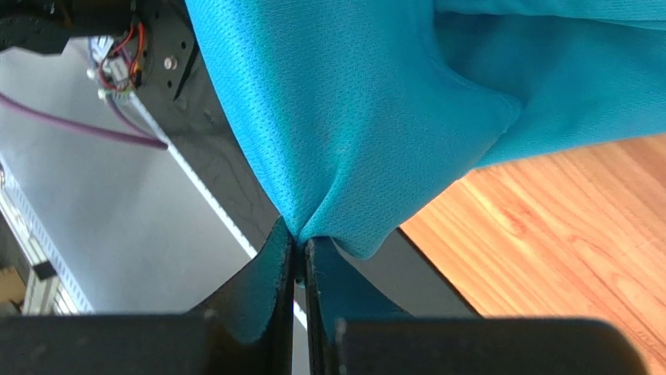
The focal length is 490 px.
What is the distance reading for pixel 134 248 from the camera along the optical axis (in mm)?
525

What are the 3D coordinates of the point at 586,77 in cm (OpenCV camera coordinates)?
(10.8, -4.7, 21.2)

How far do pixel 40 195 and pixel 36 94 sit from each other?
14.7cm

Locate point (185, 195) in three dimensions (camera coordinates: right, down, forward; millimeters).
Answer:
(-135, 7, 441)

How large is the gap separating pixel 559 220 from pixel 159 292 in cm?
41.0

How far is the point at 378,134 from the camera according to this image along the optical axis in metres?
0.139

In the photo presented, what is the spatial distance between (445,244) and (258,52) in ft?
0.664

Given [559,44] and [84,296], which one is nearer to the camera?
[559,44]

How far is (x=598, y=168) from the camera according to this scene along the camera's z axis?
23.4 centimetres

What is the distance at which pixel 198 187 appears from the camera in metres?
0.425

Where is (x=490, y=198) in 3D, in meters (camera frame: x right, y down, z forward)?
(0.085, 0.005, 0.270)

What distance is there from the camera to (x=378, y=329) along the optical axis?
0.034 metres

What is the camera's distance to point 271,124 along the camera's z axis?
0.127 meters

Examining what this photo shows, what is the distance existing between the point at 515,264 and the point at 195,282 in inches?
12.07

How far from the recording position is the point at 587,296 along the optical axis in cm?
25.4

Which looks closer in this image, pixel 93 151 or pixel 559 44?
pixel 559 44

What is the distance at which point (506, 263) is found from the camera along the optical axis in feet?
0.906

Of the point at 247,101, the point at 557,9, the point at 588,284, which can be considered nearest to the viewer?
the point at 247,101

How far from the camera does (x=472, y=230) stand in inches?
11.13

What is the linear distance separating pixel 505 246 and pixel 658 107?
0.337ft

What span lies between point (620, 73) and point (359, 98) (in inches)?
5.24

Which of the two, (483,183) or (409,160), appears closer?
(409,160)

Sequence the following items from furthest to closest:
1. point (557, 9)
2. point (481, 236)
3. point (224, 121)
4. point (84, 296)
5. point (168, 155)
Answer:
point (84, 296) > point (168, 155) > point (224, 121) > point (481, 236) > point (557, 9)
